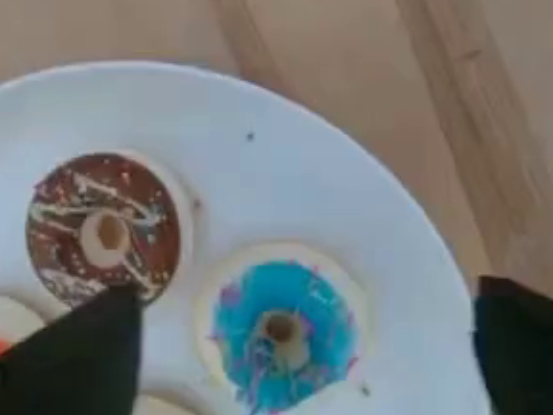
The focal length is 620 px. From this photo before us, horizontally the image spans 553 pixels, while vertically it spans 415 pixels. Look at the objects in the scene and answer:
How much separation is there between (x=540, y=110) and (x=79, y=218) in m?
0.133

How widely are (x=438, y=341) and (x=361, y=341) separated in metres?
0.022

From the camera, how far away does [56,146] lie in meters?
0.177

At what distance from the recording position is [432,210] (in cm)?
18.2

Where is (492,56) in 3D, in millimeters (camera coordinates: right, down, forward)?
(58, -41, 170)

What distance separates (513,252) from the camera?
7.24 inches

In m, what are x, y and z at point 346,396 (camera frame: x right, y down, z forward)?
(0.021, 0.057, 0.189)

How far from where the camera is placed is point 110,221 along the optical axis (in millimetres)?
176

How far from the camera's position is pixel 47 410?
67 millimetres

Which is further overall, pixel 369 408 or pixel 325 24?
pixel 369 408

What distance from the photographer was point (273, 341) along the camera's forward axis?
0.186 metres

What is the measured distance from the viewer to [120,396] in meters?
0.091

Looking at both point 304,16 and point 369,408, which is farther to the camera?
point 369,408

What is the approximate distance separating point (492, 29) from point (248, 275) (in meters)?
0.096

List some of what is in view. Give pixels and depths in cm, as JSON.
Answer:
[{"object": "white plate", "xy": [396, 250], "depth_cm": 17.6}]

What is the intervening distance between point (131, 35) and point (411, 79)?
0.079 meters

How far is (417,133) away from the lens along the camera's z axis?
0.176 metres
